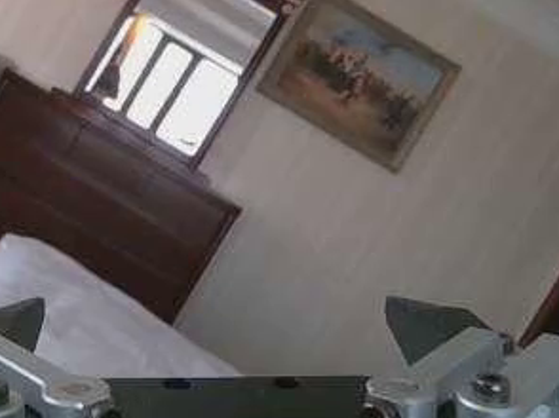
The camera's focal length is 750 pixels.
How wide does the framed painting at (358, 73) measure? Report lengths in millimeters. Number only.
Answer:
828
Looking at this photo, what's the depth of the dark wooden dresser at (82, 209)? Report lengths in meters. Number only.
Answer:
3.19
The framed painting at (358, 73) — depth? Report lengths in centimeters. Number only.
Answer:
365
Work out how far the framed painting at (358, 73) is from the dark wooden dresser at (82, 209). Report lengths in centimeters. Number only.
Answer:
150
